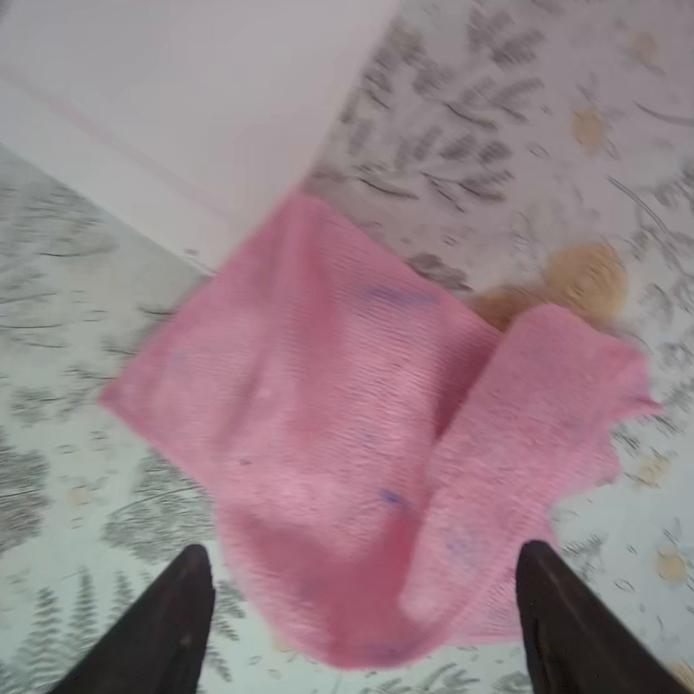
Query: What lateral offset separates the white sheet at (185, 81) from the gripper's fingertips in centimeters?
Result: left 8.6
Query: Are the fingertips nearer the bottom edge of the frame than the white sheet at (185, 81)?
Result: yes
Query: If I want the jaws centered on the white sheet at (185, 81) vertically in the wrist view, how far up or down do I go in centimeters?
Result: up 10.0
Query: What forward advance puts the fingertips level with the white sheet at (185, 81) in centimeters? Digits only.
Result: 16.4
